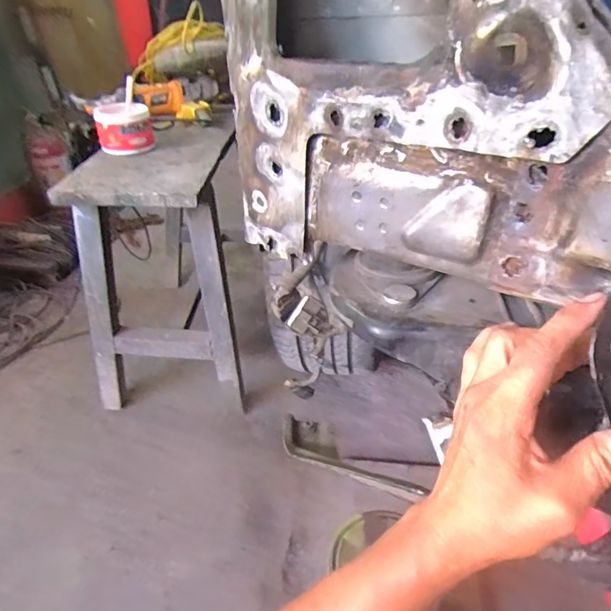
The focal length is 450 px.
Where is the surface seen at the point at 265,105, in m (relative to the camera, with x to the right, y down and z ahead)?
(-0.031, -0.155, 0.349)

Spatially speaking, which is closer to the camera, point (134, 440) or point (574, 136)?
point (574, 136)

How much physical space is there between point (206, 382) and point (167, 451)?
8.87 inches

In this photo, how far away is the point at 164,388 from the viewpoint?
4.112 ft

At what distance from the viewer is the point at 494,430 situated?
242 millimetres

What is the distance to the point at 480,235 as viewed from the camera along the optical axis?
297mm

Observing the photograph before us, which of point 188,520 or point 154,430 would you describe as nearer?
point 188,520

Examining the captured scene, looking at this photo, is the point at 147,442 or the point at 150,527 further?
the point at 147,442

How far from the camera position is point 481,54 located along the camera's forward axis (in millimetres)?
251

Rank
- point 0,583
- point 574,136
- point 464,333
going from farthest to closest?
point 0,583 > point 464,333 > point 574,136

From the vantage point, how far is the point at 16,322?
1.483 meters

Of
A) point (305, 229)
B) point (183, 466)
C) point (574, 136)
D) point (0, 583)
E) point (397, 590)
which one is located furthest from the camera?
point (183, 466)

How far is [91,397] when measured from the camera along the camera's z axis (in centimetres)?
118.3

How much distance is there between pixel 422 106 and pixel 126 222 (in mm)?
2073

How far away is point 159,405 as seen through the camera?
120.6 centimetres

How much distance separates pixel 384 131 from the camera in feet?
0.985

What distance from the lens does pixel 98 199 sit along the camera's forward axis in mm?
826

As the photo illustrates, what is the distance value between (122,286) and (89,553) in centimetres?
98.3

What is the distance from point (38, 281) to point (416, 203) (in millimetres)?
1687

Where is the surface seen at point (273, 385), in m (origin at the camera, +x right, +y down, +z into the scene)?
(-0.088, 0.220, 1.238)

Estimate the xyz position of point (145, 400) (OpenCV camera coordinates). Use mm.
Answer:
(-432, 256, 1219)

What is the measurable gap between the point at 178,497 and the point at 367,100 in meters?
0.942

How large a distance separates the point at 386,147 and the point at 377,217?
2.02 inches
